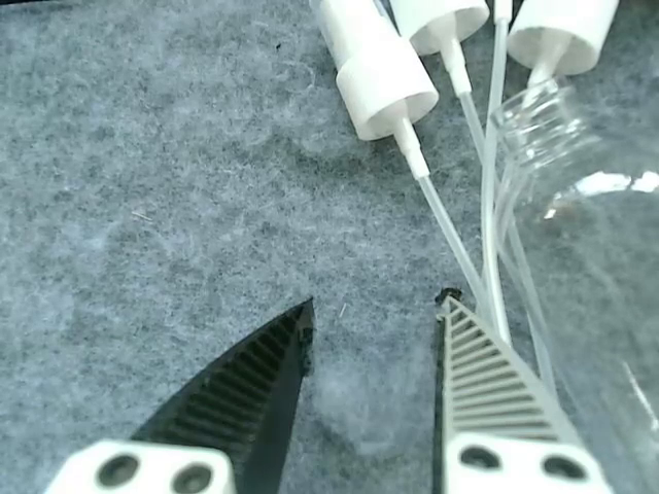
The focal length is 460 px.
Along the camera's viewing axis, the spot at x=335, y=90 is 5.3 inches out.
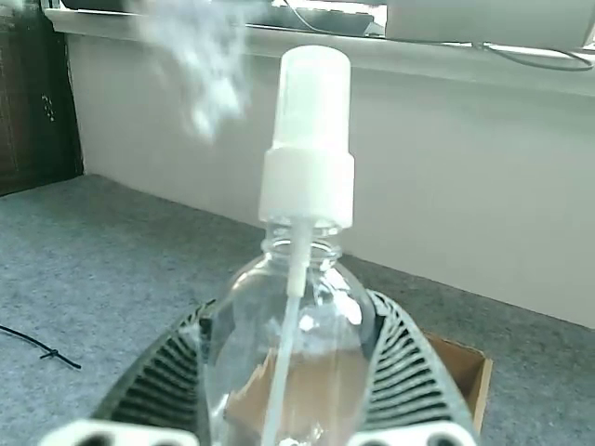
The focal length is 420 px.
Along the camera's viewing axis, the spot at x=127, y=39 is 22.9 inches out.
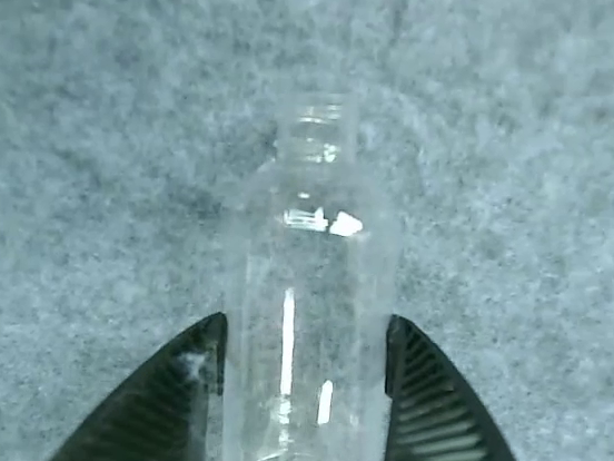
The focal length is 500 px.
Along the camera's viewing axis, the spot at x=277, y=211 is 5.1 inches out.
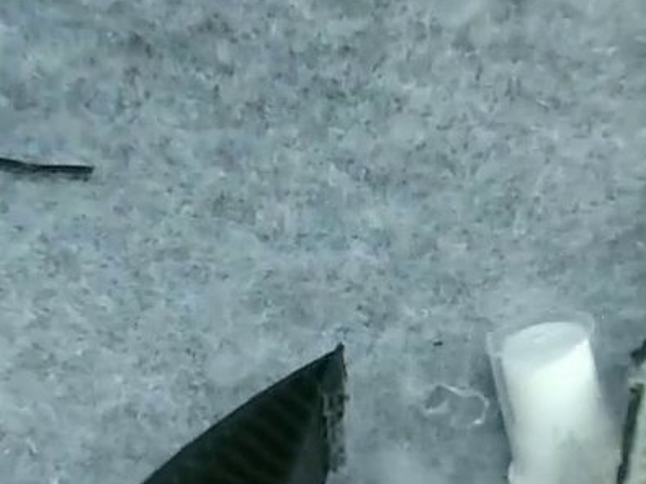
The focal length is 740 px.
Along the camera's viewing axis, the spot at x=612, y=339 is 4.8 inches out.
